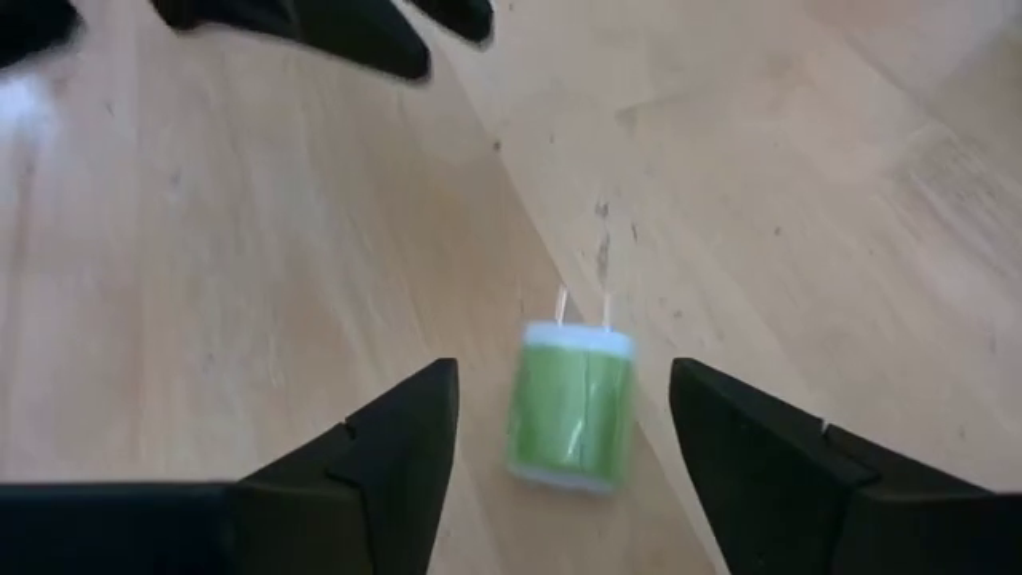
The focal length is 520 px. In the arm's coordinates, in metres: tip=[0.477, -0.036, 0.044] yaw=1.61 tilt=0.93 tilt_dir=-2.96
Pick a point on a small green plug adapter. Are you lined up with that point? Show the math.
Small green plug adapter: at (570, 404)
Spot straight below the gripper: (565, 388)
Offset right in the image: about 0.001 m
Offset up in the image: about -0.004 m
Image right, in the arm's axes = (cos(yaw), sin(yaw)) = (cos(1.61), sin(1.61)) = (-0.039, 0.999)
Image up, in the arm's axes = (-sin(yaw), cos(yaw)) = (-0.999, -0.039)
Move = offset right * image right + offset up * image up = 0.001 * (-0.039, 0.999) + (-0.004) * (-0.999, -0.039) = (0.004, 0.001) m
Goal = tip + move = (0.477, -0.036) + (0.004, 0.001) = (0.481, -0.035) m
Distance to move = sqrt(0.004^2 + 0.001^2) = 0.004 m
Lined up (within 0.02 m)? 0.004 < 0.02, so yes
